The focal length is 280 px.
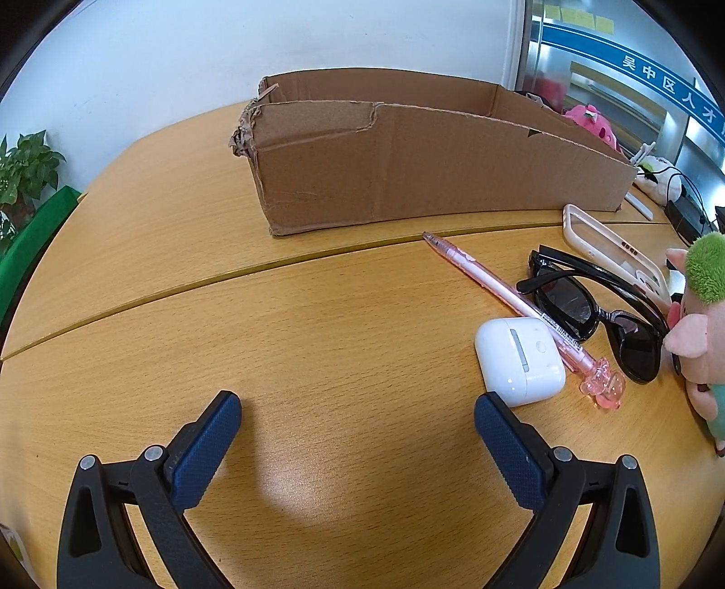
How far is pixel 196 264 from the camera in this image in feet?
0.56

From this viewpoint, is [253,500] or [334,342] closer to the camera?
[253,500]

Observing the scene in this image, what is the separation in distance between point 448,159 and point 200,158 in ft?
1.08

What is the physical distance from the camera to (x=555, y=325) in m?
0.12

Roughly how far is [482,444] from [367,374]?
0.06 meters

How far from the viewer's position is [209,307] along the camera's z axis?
14.8cm

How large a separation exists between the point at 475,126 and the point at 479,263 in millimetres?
83

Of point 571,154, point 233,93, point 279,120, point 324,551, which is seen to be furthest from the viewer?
point 233,93

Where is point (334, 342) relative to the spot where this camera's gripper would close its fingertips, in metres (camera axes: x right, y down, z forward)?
(-0.011, -0.020, 0.005)

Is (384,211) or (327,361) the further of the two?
(384,211)

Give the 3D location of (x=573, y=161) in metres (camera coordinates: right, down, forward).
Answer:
(0.183, -0.128, 0.156)

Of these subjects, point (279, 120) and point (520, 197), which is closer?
point (279, 120)

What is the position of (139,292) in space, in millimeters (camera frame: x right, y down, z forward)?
(-158, -15, 157)

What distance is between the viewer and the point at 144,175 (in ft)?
0.97

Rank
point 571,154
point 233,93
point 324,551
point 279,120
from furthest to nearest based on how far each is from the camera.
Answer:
point 233,93, point 571,154, point 279,120, point 324,551

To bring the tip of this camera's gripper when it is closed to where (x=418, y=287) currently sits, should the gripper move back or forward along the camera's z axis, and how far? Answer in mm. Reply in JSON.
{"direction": "forward", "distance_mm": 25}

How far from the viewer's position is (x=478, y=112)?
1.333 ft

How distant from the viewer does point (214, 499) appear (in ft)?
0.29

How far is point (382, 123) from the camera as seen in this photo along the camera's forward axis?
0.377 ft

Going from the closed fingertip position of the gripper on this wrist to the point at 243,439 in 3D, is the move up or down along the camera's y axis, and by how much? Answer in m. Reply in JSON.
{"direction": "down", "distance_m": 0.021}

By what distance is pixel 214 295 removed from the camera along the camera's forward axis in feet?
0.51

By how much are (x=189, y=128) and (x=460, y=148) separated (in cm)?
63.7

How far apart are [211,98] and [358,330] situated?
33.78 inches

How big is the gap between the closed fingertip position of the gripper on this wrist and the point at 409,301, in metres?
0.05

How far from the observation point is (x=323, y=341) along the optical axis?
13.6 cm

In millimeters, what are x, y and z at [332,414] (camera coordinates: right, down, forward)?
(-11, 44, 115)

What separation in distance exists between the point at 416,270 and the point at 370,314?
0.04 meters
